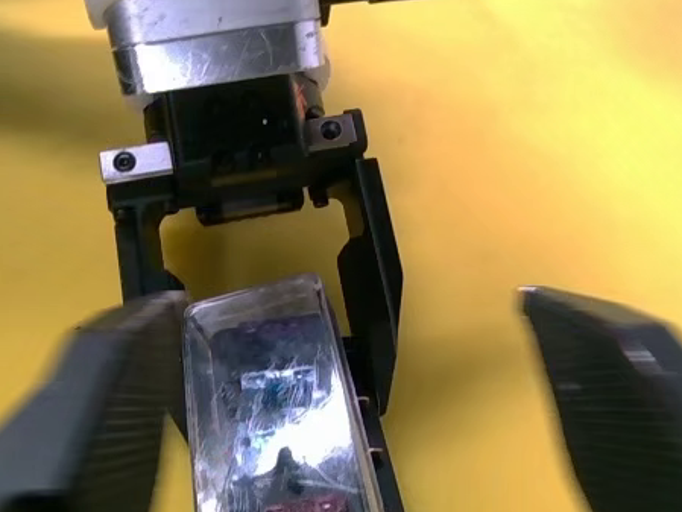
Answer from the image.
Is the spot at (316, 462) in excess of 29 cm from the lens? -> No
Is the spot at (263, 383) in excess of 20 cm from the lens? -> No
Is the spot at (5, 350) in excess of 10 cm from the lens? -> Yes
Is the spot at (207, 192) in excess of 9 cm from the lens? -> Yes
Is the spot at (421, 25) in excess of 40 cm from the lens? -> No
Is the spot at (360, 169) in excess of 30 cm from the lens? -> No
